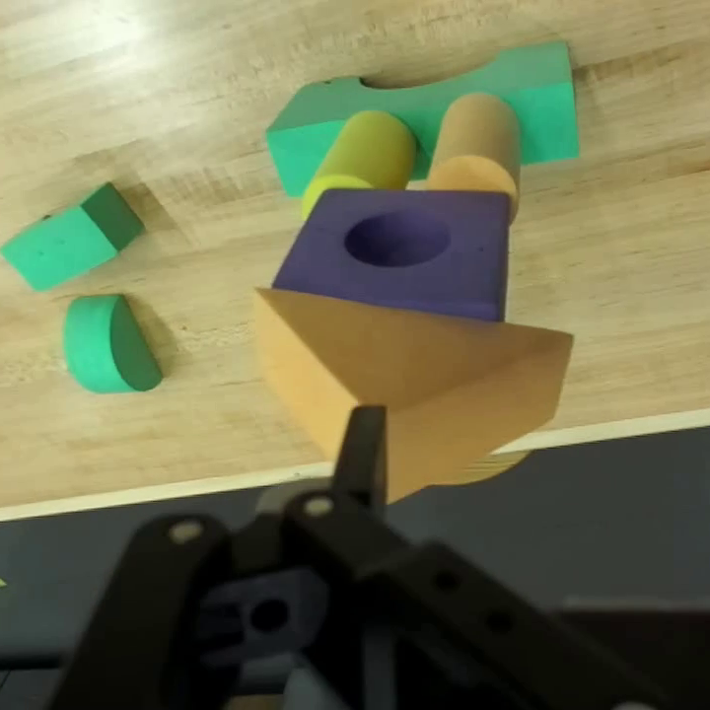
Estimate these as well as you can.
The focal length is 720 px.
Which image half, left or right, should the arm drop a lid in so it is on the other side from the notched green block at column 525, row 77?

left

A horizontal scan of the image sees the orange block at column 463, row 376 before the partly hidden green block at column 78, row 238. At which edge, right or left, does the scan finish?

left

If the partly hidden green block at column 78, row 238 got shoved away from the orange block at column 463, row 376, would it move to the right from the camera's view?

no

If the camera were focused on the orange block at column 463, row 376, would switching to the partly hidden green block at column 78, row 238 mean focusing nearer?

no

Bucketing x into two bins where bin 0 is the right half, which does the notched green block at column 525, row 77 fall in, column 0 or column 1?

column 0

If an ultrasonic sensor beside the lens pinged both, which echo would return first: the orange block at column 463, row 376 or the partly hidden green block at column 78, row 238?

the orange block

